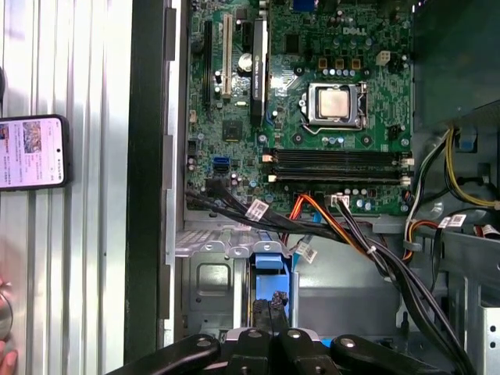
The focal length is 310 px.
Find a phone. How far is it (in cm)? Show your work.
Location: (33, 141)
Endpoints: (34, 116), (34, 188)
Apparent span = 188 - 116 = 72 px
Real span: about 7.9 cm
Depth = focal length * real span / apparent span = 310 * 7.9 / 72 = 34.0 cm
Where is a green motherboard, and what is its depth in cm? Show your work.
Location: (323, 44)
Endpoints: (188, 103), (410, 108)
Apparent span = sqrt((410 - 188)^2 + (108 - 103)^2) = 222 px
Real span: about 24.3 cm
Depth = focal length * real span / apparent span = 310 * 24.3 / 222 = 33.9 cm
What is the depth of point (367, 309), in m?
0.35
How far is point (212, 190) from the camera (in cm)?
29.5
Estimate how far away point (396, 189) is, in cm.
33.9
